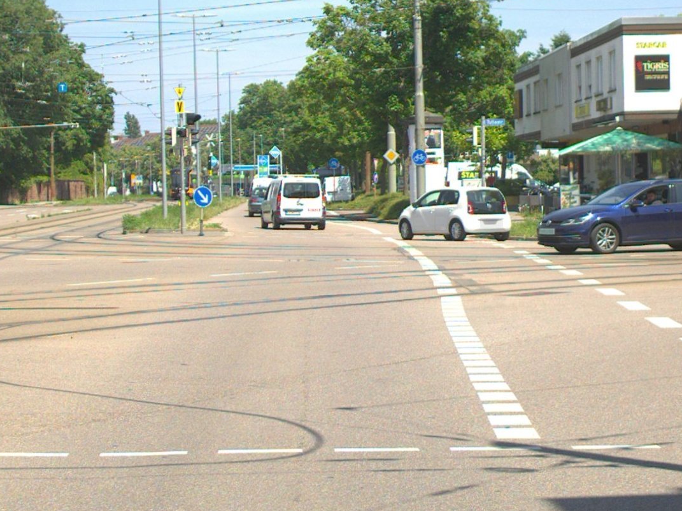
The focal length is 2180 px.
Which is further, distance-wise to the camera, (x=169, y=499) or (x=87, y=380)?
(x=87, y=380)

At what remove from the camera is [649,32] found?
76785 mm

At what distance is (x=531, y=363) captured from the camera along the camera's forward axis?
1788 cm

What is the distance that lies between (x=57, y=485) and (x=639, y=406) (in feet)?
16.1

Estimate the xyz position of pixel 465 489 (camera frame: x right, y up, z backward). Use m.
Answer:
(0.62, -1.16, -10.93)

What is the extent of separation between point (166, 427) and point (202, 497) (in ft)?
9.86

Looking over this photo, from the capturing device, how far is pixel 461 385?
635 inches

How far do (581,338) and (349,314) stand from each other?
4356mm

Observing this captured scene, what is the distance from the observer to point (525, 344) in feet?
65.6

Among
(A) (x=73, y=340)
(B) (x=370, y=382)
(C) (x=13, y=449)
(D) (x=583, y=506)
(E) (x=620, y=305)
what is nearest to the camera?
(D) (x=583, y=506)

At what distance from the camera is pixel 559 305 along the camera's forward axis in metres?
25.6

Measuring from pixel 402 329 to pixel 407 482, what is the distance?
1115cm

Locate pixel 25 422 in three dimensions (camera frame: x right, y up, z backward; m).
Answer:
(-2.04, -1.07, -14.10)

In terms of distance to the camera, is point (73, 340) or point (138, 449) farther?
point (73, 340)

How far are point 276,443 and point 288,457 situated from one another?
60 cm

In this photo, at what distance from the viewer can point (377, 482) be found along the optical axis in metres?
11.2

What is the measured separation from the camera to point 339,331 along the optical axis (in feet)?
71.7

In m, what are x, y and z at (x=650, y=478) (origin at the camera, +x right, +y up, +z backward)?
(1.59, -1.14, -11.21)

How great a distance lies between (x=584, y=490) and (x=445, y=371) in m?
6.54

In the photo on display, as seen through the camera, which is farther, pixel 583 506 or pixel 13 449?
pixel 13 449

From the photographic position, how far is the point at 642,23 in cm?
7673

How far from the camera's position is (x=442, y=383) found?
16274mm

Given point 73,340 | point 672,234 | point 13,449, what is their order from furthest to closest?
1. point 672,234
2. point 73,340
3. point 13,449
